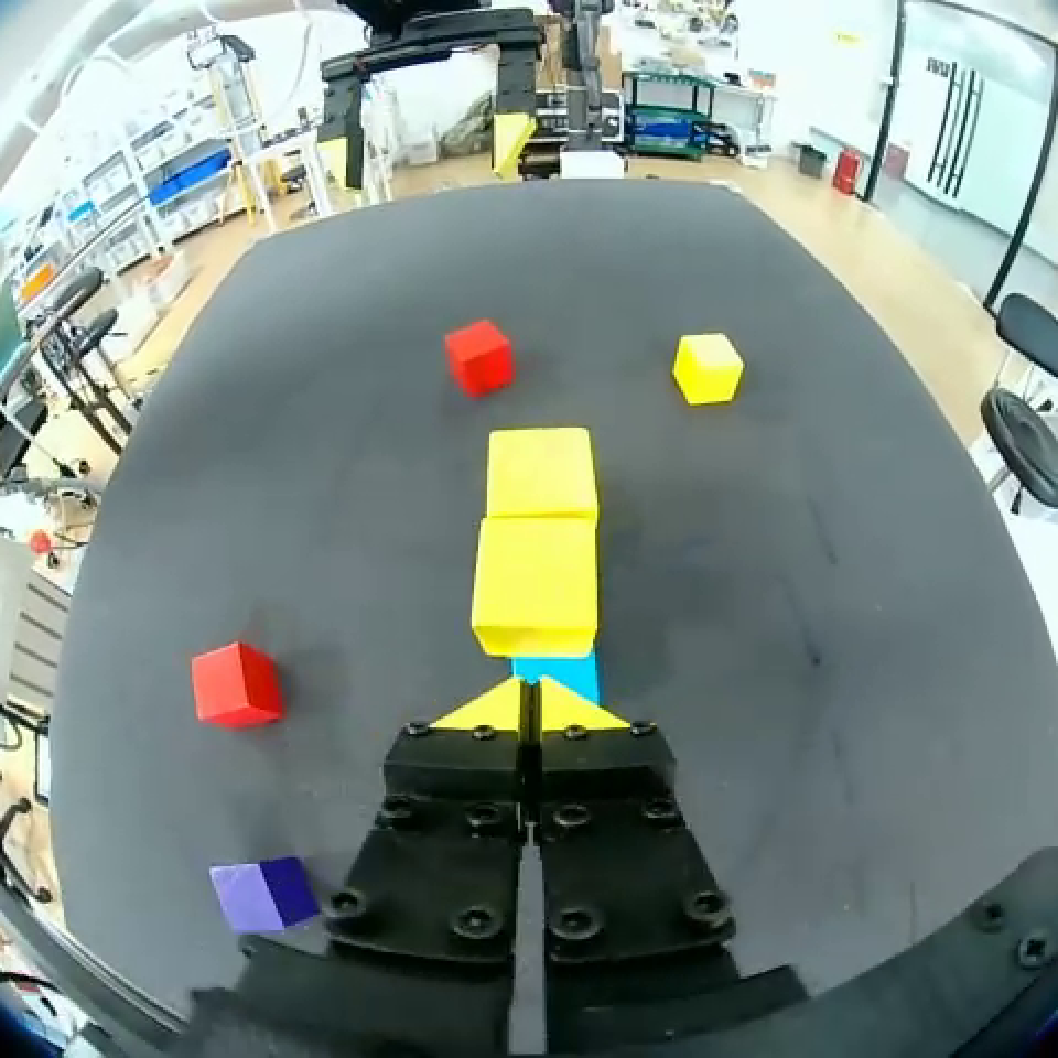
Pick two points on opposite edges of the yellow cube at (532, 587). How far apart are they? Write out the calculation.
Real size ≈ 3.0 cm
Opposite edges: (474, 587), (596, 587)
Apparent size = 596 - 474 = 122 px
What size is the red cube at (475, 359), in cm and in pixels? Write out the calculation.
Real size ≈ 3.6 cm
Opposite edges: (453, 369), (510, 346)
Apparent size = √((510 - 453)² + (369 - 346)²) = 61 px
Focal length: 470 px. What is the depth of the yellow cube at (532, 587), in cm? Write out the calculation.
Distance = focal length · real size / apparent size = 470 · 3.0 / 122 = 11.6 cm
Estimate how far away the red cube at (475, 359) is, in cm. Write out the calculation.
Distance = focal length · real size / apparent size = 470 · 3.6 / 61 = 27.7 cm
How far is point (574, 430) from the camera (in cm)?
13.9
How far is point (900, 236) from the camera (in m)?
2.323
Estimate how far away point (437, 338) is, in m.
0.308
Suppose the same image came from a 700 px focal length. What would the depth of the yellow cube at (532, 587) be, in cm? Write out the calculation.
Distance = focal length · real size / apparent size = 700 · 3.0 / 122 = 17.2 cm
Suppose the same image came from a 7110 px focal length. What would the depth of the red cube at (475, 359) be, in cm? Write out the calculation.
Distance = focal length · real size / apparent size = 7110 · 3.6 / 61 = 419.6 cm
